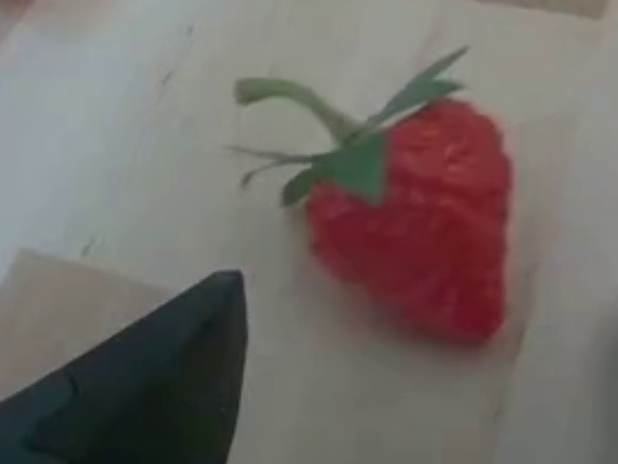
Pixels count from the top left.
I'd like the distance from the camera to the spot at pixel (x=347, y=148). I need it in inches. around 4.2 inches
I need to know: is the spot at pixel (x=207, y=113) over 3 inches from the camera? yes
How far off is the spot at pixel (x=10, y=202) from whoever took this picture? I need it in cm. around 14.7 centimeters
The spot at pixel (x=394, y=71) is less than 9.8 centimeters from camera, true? no
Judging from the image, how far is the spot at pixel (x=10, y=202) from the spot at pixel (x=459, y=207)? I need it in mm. around 89 millimeters
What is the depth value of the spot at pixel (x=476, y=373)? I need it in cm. around 11.4 centimeters
